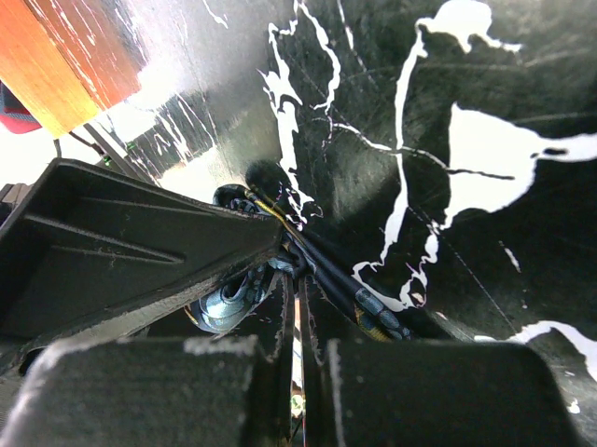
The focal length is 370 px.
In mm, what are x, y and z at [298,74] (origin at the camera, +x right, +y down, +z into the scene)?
(-1, -30, 72)

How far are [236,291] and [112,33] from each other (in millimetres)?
119

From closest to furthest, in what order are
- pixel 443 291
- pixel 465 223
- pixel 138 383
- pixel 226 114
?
pixel 138 383
pixel 465 223
pixel 443 291
pixel 226 114

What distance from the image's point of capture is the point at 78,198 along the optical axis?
0.130 metres

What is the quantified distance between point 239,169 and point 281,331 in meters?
0.071

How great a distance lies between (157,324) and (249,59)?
11.9cm

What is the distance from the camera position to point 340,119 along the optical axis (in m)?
0.071

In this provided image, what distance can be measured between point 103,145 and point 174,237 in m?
0.461

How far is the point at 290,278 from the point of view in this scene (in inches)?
5.18

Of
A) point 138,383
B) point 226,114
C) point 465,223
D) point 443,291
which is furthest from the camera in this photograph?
point 226,114

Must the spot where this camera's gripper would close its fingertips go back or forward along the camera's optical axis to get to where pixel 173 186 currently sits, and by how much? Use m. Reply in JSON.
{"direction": "forward", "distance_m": 0.153}

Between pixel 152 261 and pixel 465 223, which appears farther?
pixel 152 261

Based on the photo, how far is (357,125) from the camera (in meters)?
0.069

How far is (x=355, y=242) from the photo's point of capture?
10.3cm

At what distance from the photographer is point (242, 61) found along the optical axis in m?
0.086

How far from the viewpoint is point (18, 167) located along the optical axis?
0.689m

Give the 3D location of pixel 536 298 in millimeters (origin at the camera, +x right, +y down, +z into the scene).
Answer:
(40, 12, 62)

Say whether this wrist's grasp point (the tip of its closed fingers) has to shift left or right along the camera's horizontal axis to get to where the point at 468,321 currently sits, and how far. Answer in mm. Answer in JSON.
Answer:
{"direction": "right", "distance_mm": 41}

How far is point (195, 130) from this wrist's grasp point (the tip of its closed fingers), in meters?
0.074

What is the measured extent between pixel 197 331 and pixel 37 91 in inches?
11.06

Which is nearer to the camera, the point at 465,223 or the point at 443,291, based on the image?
the point at 465,223

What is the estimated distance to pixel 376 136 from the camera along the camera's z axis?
2.62 inches

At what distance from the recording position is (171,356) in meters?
0.034

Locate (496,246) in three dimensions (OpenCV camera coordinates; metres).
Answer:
(0.033, 0.003, 0.061)

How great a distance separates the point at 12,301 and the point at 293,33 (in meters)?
0.108

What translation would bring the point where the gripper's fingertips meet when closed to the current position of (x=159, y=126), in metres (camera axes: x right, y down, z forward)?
(-0.076, -0.074, 0.047)

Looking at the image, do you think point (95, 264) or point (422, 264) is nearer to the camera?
point (422, 264)
